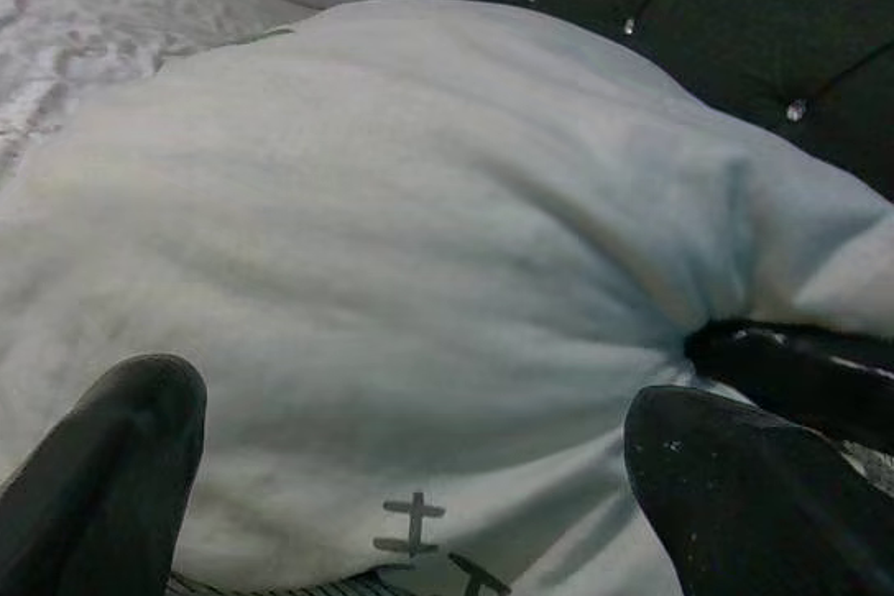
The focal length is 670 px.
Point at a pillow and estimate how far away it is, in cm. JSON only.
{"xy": [385, 281], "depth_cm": 18.5}
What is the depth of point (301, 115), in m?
0.204
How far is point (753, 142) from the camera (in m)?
0.201
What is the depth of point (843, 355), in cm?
18.8
